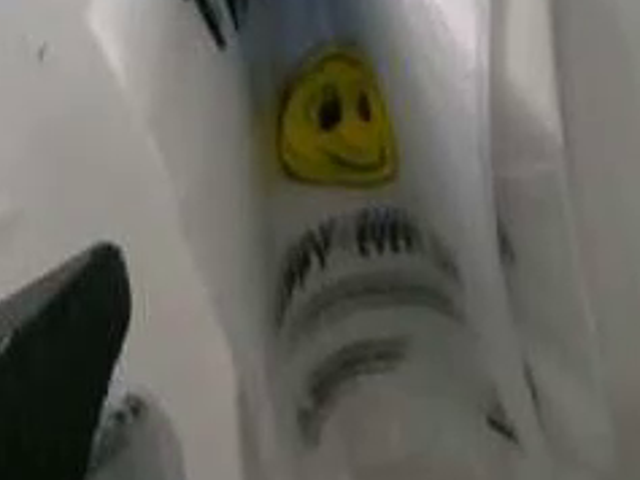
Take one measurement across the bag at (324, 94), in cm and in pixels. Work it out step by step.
Actual size ≈ 19.0 cm
Opposite edges: (146, 124), (551, 58)
Size in the image = √((551 − 146)² + (124 − 58)²) = 410 px
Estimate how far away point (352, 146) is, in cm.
51.2
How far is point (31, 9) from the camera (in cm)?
59.7
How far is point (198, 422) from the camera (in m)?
0.647
